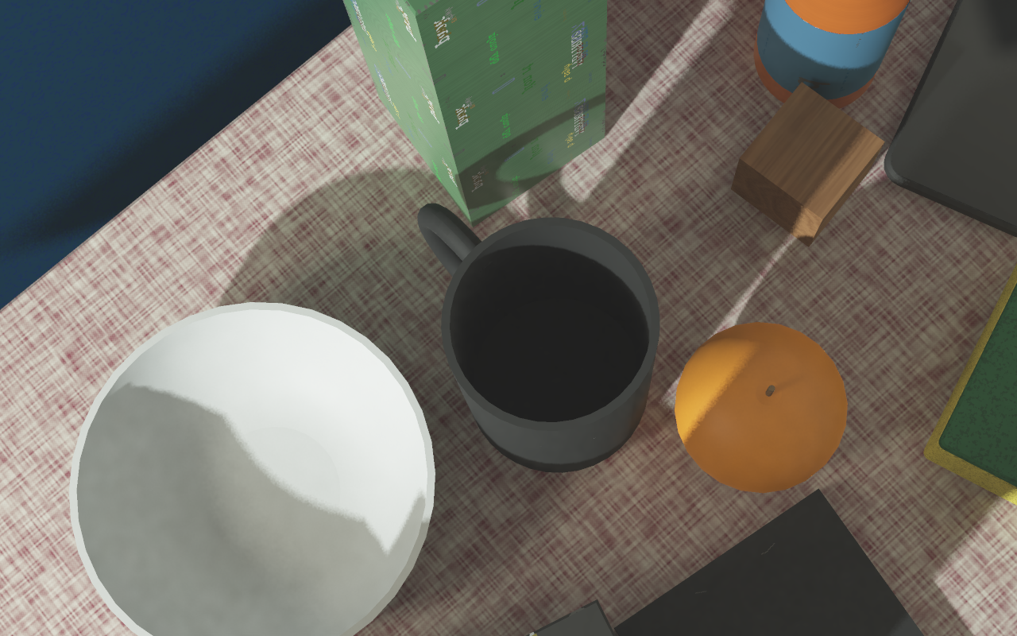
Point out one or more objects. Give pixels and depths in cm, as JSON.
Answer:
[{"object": "bowl", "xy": [252, 478], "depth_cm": 64.4}, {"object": "block", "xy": [806, 164], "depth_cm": 62.3}]

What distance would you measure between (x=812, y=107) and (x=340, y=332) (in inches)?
8.21

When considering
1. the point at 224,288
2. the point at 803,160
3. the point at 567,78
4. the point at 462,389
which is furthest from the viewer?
the point at 224,288

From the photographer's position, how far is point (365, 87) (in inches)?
26.93

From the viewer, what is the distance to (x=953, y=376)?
64.2 cm

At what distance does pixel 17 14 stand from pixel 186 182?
1.354 feet

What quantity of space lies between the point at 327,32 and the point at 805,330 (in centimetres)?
80.8

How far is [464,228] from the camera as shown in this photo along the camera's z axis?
0.57 meters

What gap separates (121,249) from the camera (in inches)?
26.52

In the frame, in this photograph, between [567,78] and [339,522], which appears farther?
[339,522]

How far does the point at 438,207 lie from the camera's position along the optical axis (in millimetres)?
576

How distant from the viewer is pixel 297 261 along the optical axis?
668mm

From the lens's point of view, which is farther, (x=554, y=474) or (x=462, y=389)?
(x=554, y=474)

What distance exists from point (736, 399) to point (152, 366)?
9.11 inches

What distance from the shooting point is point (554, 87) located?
0.58m

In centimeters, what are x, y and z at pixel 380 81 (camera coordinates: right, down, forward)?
(-5.2, -9.6, 63.9)

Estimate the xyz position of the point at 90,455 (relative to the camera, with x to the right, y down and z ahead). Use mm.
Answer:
(-164, 54, 615)

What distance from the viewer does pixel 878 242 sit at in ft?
2.15
